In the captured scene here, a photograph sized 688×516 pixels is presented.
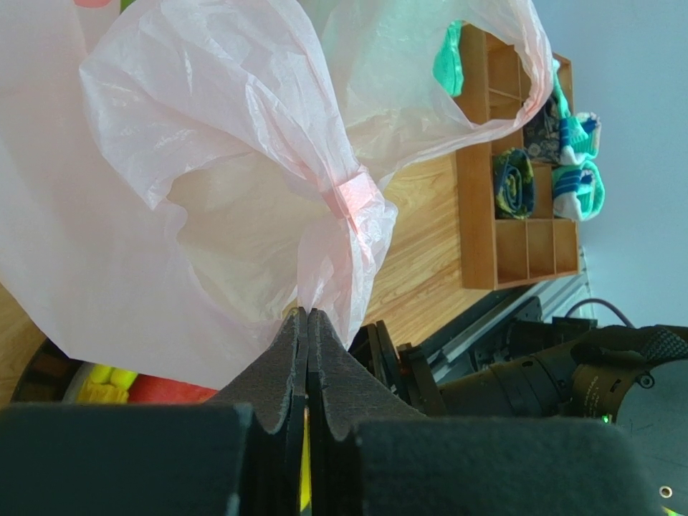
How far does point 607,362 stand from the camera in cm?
24.5

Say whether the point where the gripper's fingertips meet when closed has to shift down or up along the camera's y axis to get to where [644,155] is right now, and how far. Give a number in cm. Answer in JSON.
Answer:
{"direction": "up", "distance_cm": 19.1}

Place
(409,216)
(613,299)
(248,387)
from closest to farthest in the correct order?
(248,387) < (409,216) < (613,299)

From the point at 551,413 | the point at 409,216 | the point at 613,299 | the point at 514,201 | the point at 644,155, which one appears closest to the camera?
the point at 551,413

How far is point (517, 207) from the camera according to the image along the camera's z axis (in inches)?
25.44

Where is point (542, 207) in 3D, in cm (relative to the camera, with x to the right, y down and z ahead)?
(29.5, -7.5, 71.9)

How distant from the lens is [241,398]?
0.263 ft

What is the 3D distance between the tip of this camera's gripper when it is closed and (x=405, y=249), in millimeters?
428

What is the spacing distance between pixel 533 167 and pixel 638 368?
531 mm

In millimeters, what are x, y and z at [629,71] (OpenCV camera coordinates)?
(456, -300, 779)

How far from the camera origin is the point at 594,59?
805mm

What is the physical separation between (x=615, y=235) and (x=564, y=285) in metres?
0.13

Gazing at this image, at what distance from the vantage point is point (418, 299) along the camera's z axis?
583 millimetres

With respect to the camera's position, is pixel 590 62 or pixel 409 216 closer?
pixel 409 216

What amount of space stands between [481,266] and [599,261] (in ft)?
1.36

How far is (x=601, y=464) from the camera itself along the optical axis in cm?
3.2

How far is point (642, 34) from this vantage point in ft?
2.47

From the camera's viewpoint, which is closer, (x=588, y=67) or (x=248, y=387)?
(x=248, y=387)

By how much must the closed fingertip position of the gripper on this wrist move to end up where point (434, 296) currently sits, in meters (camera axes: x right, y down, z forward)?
(0.126, 0.029, 0.457)

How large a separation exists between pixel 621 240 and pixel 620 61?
0.30 m

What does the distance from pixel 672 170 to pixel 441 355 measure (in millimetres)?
513

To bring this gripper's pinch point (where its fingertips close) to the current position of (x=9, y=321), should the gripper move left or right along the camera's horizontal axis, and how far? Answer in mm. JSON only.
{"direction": "left", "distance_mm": 211}

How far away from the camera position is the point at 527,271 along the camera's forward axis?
0.67m

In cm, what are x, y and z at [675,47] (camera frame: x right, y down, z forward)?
(49.4, -31.5, 73.1)

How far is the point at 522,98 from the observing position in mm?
671

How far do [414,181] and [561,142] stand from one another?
0.26 metres
